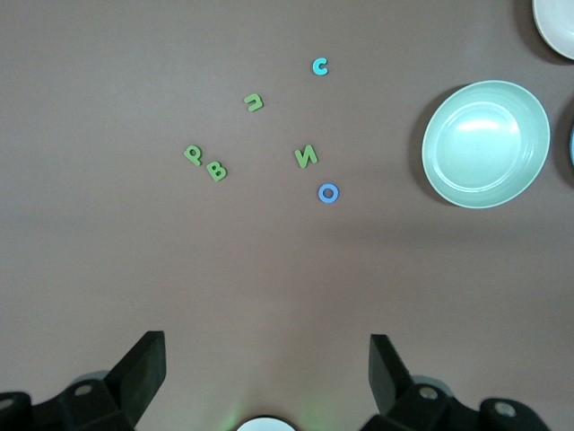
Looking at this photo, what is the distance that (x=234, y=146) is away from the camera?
58.3 centimetres

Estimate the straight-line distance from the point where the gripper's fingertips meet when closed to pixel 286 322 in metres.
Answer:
0.51

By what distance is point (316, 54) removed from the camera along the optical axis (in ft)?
1.79

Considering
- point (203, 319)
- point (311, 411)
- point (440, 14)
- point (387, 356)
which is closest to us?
point (387, 356)

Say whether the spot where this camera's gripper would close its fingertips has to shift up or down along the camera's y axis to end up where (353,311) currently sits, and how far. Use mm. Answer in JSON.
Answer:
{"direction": "down", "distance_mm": 109}

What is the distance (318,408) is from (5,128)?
2.535 ft

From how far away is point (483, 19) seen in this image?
20.66 inches

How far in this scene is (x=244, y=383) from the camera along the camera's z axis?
27.38 inches

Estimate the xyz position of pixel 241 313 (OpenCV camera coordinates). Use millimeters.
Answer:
(-91, 179, 658)

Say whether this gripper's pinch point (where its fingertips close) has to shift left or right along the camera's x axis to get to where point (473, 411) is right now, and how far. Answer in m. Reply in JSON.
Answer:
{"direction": "right", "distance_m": 0.066}

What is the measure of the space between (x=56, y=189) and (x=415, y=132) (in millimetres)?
627

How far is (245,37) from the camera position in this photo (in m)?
0.54

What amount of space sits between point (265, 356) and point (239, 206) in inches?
11.94

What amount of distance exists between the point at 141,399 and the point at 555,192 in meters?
0.69

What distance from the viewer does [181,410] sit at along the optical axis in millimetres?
717

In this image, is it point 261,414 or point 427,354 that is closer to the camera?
point 427,354

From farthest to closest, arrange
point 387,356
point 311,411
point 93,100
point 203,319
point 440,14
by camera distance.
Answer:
1. point 311,411
2. point 203,319
3. point 93,100
4. point 440,14
5. point 387,356

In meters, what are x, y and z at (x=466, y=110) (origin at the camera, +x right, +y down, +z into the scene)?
(0.284, -0.174, 0.553)

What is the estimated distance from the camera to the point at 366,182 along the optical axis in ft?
1.94

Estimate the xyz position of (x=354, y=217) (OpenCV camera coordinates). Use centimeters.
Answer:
(11.3, -0.3, 60.6)

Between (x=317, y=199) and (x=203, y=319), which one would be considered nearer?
(x=317, y=199)

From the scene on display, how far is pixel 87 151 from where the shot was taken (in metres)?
0.59

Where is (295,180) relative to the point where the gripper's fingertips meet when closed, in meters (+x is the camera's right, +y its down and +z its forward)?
(0.020, -0.128, 0.430)

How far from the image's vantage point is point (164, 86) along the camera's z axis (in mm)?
563

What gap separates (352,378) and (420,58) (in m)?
0.59

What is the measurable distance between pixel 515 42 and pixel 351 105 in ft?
0.87

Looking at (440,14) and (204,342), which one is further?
(204,342)
